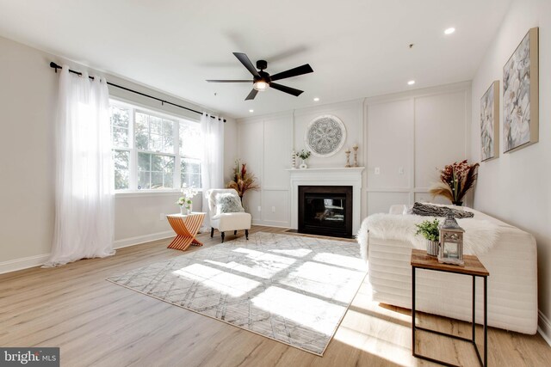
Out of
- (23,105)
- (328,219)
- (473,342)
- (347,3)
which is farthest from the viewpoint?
(328,219)

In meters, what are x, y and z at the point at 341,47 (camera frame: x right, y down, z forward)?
(0.81, -1.68, 3.03)

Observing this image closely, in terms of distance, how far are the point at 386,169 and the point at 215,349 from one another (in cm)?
416

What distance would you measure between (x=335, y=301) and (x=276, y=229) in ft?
11.5

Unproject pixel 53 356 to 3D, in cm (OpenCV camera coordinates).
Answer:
(-131, 102, 145)

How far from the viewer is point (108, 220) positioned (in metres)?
3.64

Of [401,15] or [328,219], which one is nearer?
[401,15]

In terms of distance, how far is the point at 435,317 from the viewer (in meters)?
1.87

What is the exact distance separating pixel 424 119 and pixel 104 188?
537cm

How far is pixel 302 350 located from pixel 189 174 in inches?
173

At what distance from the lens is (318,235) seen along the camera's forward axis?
5.04 m

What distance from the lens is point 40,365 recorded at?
1.41 metres

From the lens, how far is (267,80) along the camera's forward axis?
3246mm

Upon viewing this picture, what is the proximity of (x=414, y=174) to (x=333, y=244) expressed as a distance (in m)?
1.94

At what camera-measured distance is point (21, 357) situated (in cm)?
144

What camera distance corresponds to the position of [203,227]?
5.18 m

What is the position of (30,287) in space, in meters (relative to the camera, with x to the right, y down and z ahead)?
(-2.42, 1.03, 2.42)

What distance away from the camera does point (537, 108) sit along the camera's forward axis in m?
1.75

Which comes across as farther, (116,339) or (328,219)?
(328,219)

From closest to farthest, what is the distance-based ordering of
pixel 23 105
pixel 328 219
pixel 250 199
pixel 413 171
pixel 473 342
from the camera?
pixel 473 342 < pixel 23 105 < pixel 413 171 < pixel 328 219 < pixel 250 199

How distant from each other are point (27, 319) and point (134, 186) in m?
2.61

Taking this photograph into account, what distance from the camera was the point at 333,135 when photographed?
202 inches
